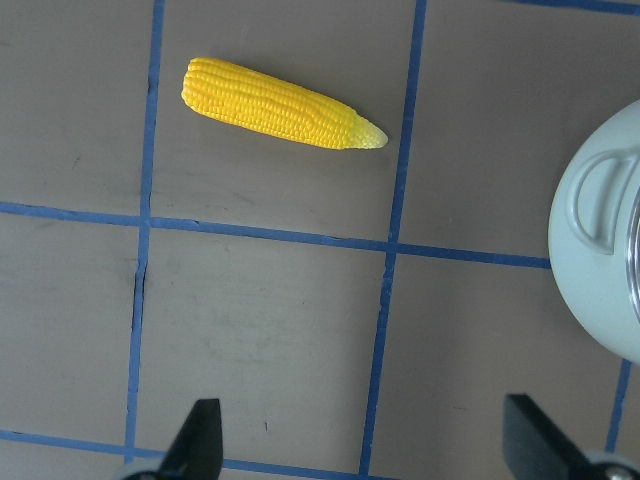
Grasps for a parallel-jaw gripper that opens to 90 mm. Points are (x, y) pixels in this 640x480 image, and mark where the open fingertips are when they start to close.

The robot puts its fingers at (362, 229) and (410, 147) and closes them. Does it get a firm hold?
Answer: No

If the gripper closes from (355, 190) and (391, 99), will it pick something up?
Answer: No

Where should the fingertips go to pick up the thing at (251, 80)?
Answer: [[278, 151], [299, 76]]

